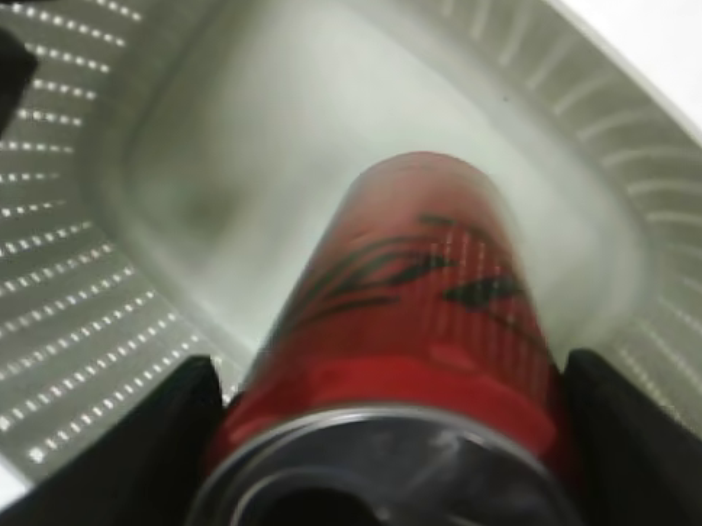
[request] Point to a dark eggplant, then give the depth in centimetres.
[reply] No dark eggplant in view, so I can't say.
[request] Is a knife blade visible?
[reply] No.
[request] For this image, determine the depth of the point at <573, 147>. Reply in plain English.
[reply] 26.7 cm.
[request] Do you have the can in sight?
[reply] Yes.
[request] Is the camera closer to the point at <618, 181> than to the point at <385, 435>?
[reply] No.
